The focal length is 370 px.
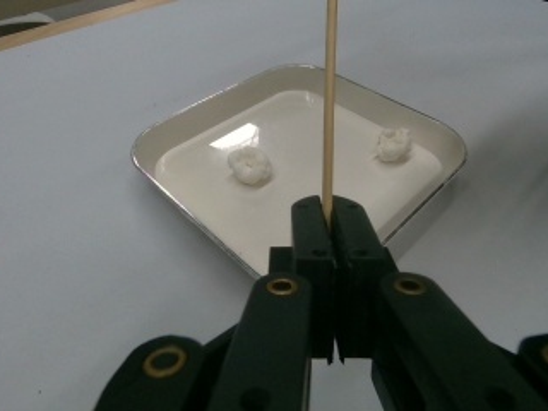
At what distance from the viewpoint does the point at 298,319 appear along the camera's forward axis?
0.199 ft

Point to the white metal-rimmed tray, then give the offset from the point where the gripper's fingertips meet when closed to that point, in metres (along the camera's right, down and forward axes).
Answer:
(206, 103), offset (-0.057, -0.073, 0.129)

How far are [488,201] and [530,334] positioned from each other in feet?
0.25

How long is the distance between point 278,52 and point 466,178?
0.657 ft

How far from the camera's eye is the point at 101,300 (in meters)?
0.17

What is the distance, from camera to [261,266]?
174 mm

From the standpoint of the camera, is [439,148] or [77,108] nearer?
[439,148]

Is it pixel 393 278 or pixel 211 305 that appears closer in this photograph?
pixel 393 278

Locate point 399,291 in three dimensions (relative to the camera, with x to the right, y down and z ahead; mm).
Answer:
(23, 15, 66)

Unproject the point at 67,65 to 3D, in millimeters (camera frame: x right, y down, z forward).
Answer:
(-175, -119, 321)

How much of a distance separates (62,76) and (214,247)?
0.747ft

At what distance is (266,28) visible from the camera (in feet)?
1.20

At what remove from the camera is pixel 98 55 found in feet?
1.09

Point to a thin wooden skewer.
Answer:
(329, 103)

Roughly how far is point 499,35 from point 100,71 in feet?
1.20

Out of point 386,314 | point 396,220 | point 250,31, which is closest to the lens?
point 386,314

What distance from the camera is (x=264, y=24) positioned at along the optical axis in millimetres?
372

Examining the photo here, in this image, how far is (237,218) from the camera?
0.642 ft

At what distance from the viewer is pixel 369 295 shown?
0.07m
